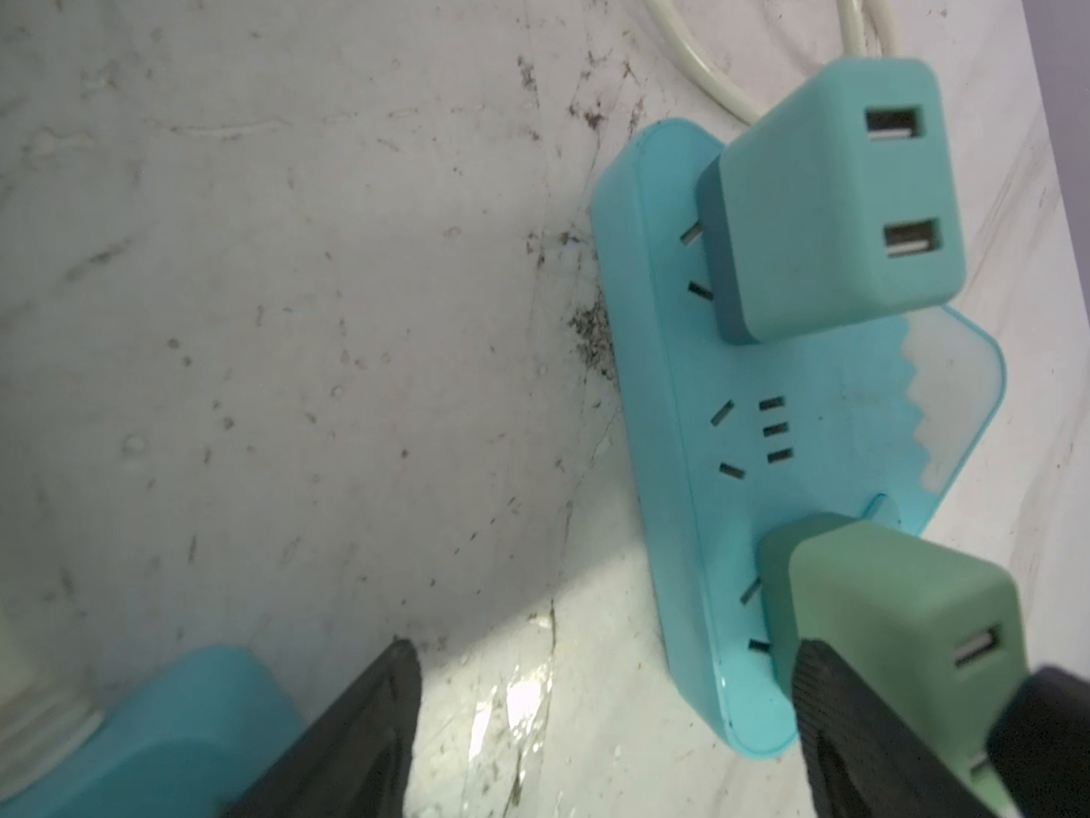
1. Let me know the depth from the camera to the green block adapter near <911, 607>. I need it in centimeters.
8.6
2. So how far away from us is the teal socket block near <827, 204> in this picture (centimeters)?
8.5
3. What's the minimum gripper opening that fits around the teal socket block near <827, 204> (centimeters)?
4.9
